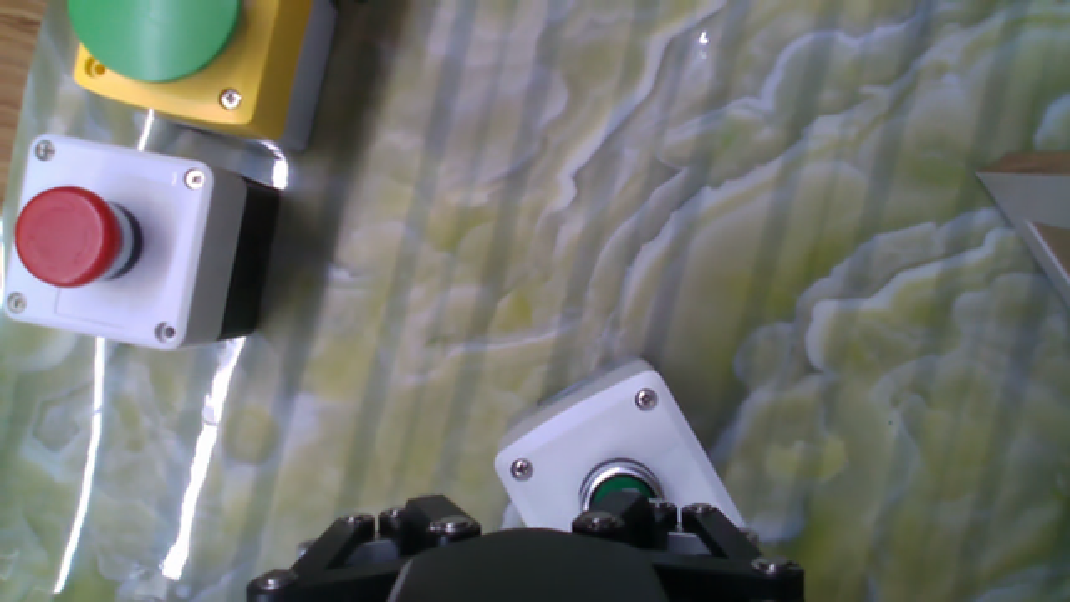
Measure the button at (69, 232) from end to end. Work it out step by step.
Physical span ~ 3.4 cm
Edge pixels: (69, 188), (69, 286)
Span in pixels = 286 - 188 = 98 px
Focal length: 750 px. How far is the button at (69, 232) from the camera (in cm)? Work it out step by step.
Depth = focal length * physical span / span in pixels = 750 * 3.4 / 98 = 26.0 cm
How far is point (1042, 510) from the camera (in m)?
0.339
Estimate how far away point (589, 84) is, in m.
0.344
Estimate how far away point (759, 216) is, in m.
0.342
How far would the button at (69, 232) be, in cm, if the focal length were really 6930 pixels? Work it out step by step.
Depth = focal length * physical span / span in pixels = 6930 * 3.4 / 98 = 240.4 cm
